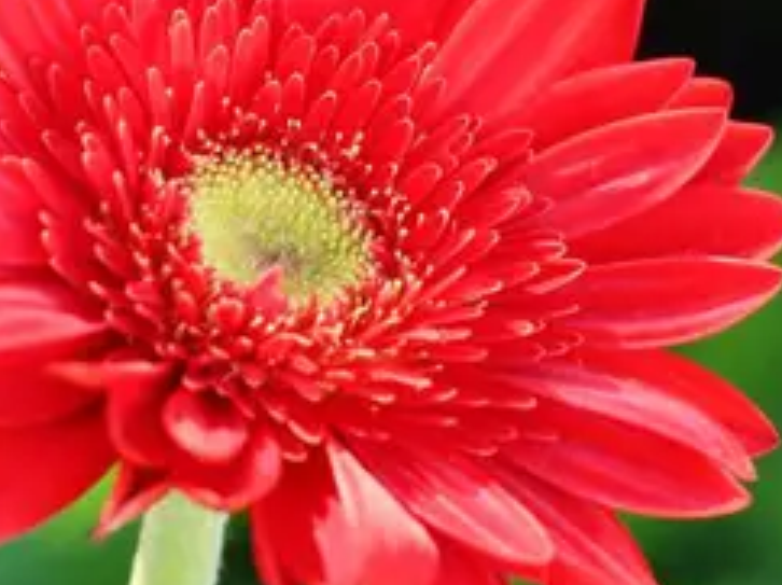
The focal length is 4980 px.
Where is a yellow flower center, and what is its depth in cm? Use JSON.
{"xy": [279, 224], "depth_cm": 48.4}
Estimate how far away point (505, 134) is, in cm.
47.8
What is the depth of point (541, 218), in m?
0.477
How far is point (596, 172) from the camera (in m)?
0.471
